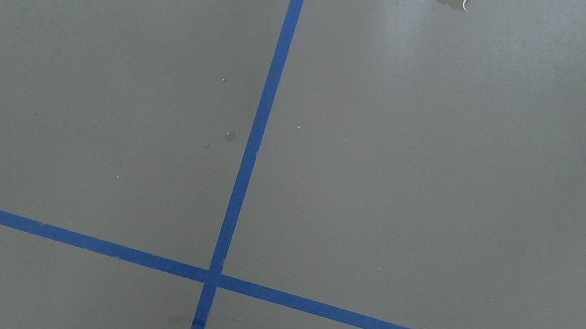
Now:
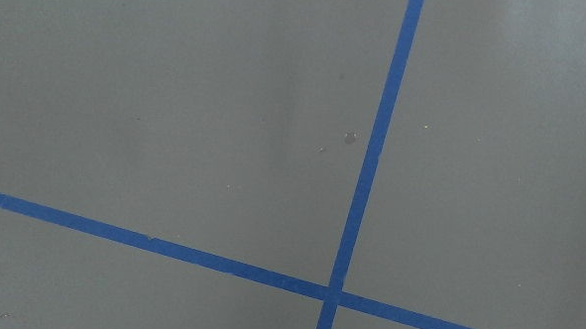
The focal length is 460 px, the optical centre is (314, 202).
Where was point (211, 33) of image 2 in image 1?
[105, 37]
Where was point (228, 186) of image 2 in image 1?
[117, 177]
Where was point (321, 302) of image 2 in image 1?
[202, 284]
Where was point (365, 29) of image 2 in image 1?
[247, 38]
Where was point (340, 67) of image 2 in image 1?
[223, 72]
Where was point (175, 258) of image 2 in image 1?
[66, 243]
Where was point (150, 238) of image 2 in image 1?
[41, 224]
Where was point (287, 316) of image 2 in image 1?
[169, 297]
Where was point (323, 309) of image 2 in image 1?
[204, 291]
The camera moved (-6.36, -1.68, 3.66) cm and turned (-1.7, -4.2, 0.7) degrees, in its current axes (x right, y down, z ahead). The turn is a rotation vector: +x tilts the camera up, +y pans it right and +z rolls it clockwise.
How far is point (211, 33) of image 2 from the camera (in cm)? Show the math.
Match in image 1: (105, 37)
Lens distortion: small
Corrected for the turn = (105, 37) rotated by (1.7, 4.2, -0.7) degrees = (140, 29)
Parallax in x = 140 − 211 = -71 px
Pixels from centre = 140 − 314 = -174 px
Depth = (focal length × move right − pixels from centre × move ahead) / parallax = (460 × (-6.36) − (-174) × 3.66) / (-71) = (-2925.6 − (-636.84)) / (-71) = -2288.76 / (-71) = 32.2 cm
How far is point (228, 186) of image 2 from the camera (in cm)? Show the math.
Match in image 1: (117, 177)
Lens distortion: small
Corrected for the turn = (117, 177) rotated by (1.7, 4.2, -0.7) degrees = (155, 166)
Parallax in x = 155 − 228 = -73 px
Pixels from centre = 155 − 314 = -159 px
Depth = (focal length × move right − pixels from centre × move ahead) / parallax = (460 × (-6.36) − (-159) × 3.66) / (-73) = (-2925.6 − (-581.94)) / (-73) = -2343.66 / (-73) = 32.1 cm
